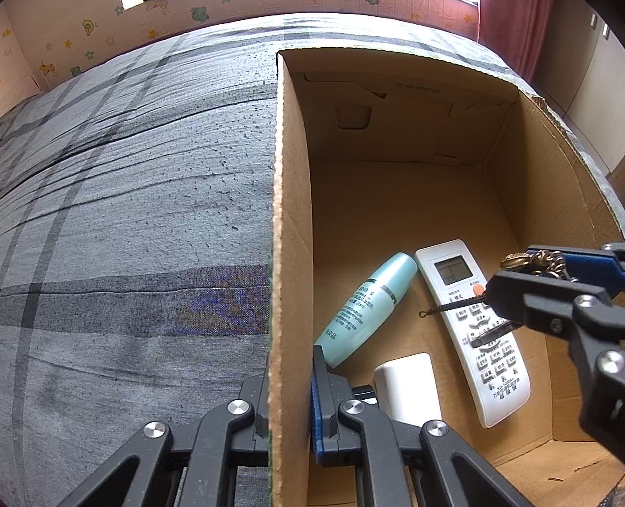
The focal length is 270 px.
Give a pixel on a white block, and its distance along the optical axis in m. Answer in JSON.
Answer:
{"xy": [408, 387], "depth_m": 0.120}

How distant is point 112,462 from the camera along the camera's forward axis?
4.0 cm

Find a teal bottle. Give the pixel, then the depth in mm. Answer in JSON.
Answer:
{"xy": [363, 310], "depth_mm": 155}

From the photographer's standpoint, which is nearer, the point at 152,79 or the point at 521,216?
the point at 521,216

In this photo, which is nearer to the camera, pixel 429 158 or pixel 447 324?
pixel 447 324

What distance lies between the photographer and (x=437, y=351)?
16.5 cm

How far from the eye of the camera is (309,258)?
0.371ft

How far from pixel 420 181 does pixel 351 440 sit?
0.233 m

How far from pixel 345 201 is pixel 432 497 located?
8.28 inches

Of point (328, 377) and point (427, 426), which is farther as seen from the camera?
point (328, 377)

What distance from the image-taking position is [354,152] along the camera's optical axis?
0.243 m

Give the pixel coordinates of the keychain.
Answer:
[531,261]

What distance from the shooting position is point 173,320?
0.576 feet

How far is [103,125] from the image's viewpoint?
341mm

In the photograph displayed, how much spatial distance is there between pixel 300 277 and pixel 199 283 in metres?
0.126

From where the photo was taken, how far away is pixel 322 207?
0.223 meters

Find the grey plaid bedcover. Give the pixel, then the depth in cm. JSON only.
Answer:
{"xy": [120, 199], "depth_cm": 24.3}

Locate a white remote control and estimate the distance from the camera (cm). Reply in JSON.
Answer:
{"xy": [474, 327], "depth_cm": 15.3}

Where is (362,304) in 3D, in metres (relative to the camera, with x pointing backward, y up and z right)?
(-0.157, -0.030, 0.030)

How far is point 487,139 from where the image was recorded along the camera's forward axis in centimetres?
22.1

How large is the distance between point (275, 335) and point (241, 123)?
29.8 centimetres

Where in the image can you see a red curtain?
[513,19]

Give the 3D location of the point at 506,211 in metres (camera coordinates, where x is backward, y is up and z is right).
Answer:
(-0.224, 0.049, 0.198)
